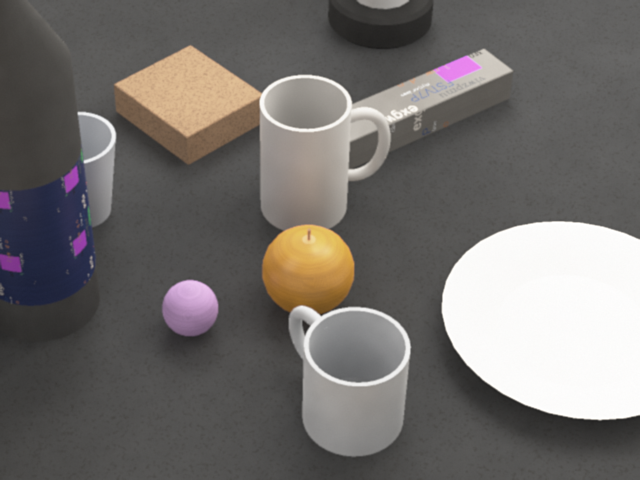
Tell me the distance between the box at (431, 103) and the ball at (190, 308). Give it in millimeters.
328 millimetres

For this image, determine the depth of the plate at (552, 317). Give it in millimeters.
1102 millimetres

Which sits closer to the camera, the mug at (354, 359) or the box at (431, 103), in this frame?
the mug

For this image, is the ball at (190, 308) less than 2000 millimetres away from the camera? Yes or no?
yes

